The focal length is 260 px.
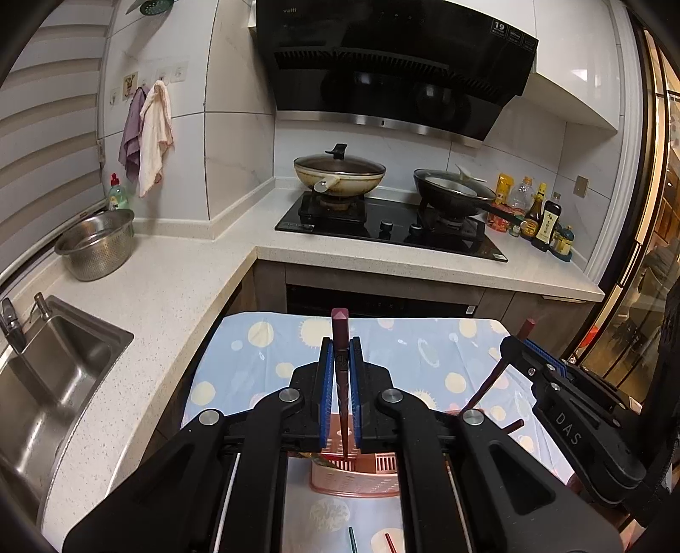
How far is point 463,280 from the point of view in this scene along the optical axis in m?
0.68

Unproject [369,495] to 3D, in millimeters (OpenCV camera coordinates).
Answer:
(38, 289, 253)

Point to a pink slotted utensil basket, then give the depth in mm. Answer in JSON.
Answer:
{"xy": [355, 479], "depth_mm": 196}

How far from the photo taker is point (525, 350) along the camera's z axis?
14.3cm

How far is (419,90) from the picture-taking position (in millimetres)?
760

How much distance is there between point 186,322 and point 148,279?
206 millimetres

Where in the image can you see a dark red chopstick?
(341, 366)

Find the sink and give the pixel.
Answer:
(51,374)

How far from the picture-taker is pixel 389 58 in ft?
1.99

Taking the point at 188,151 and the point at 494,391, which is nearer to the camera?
the point at 494,391

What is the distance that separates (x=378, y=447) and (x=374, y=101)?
1069 mm

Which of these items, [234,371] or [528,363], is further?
[234,371]

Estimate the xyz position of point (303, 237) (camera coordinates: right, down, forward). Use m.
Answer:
(-0.107, -0.109, 0.732)

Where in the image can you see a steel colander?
(97, 245)

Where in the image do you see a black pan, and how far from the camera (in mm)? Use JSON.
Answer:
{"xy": [457, 194], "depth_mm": 744}

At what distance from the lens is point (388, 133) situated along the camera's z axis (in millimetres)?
1000

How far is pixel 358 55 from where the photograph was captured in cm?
61.9

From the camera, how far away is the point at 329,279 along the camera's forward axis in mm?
717

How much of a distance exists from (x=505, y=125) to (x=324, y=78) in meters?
0.84

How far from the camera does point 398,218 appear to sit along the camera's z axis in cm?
92.7

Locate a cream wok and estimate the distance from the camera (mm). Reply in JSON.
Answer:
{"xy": [339, 177], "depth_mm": 742}

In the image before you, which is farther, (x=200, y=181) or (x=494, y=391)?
(x=200, y=181)

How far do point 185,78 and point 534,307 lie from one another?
4.140 feet
